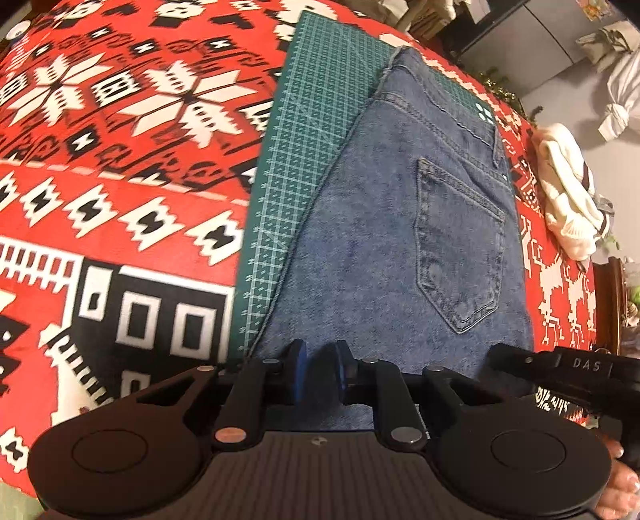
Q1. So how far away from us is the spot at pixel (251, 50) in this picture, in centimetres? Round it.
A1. 20 cm.

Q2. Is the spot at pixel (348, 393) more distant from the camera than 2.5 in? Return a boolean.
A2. True

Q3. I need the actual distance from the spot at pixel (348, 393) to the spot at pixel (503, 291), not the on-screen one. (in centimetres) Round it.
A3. 22 cm.

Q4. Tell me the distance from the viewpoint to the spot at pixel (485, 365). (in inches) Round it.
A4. 9 in.

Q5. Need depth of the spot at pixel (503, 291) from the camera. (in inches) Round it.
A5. 9 in.

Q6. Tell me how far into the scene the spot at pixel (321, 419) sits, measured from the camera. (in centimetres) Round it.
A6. 16 cm.

